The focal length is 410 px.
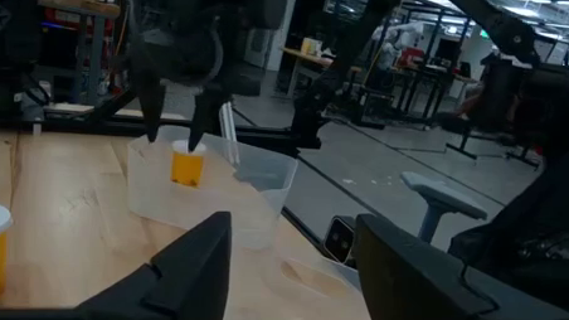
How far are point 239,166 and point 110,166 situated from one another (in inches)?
7.58

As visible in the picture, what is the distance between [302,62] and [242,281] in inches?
173.90

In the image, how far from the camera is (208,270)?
7.7cm

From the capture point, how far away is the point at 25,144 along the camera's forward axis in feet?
1.925

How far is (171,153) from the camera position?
1.751 feet

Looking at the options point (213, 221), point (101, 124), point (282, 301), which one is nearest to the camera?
point (213, 221)

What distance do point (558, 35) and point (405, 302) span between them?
573.7 centimetres

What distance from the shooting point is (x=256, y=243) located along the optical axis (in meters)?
0.474

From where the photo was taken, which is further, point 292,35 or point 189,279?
point 292,35

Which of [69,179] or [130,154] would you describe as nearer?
[130,154]

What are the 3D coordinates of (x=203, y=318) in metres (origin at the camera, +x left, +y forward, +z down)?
(0.015, 0.074, 0.029)

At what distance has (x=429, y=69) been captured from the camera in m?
4.355

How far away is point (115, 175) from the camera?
0.562 meters

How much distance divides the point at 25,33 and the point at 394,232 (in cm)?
66.8

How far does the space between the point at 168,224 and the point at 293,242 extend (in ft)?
0.515

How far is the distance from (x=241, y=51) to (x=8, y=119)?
0.427 metres

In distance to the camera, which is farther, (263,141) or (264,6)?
(263,141)

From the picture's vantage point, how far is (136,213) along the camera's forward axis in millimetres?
482

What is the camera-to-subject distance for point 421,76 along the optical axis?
14.326ft

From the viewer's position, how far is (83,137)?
2.181 ft

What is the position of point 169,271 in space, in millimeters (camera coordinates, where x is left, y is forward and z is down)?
(20, 70, 20)

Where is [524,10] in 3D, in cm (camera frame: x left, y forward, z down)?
(-273.1, 478.2, -170.3)

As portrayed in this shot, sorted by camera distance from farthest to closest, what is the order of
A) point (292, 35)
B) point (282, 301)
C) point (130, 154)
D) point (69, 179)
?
point (292, 35), point (69, 179), point (130, 154), point (282, 301)
